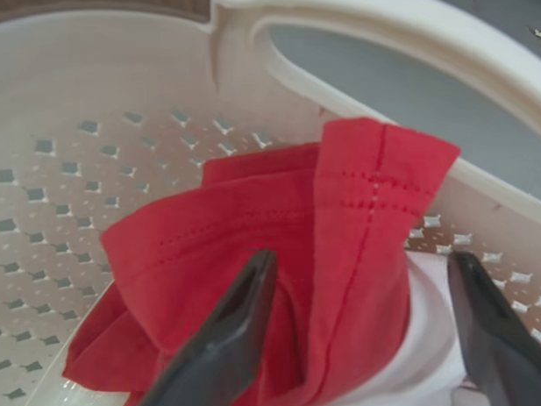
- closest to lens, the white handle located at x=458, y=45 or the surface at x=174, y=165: The white handle located at x=458, y=45
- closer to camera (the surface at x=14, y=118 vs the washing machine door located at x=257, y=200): Not in the image
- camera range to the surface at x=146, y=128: 0.15 m
